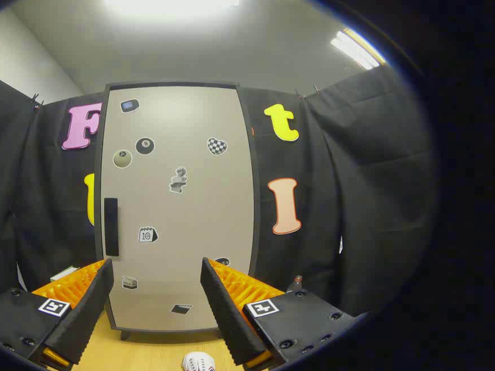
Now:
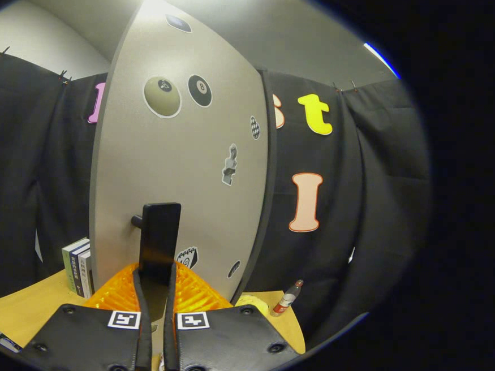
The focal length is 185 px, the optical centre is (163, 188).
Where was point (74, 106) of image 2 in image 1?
[47, 132]
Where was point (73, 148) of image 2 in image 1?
[48, 175]
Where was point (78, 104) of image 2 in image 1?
[51, 131]
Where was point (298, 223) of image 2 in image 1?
[281, 226]
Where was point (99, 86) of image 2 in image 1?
[72, 111]
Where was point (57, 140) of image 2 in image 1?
[31, 168]
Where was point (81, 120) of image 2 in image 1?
[55, 146]
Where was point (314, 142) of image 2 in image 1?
[283, 149]
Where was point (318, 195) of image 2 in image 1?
[295, 198]
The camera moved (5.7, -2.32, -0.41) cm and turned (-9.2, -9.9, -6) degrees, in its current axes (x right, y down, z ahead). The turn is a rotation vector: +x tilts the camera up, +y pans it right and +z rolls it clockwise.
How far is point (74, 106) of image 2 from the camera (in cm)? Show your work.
In image 1: (47, 132)
Lens distortion: too large to triangulate
Depth ≈ 97.3 cm
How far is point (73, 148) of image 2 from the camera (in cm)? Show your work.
In image 1: (48, 175)
Lens distortion: too large to triangulate
Depth ≈ 94.5 cm
